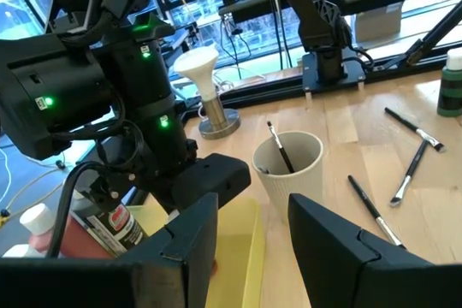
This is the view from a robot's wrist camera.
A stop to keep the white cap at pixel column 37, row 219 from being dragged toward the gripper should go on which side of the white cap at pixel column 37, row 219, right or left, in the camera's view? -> right
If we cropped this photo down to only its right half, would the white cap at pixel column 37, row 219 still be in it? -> no
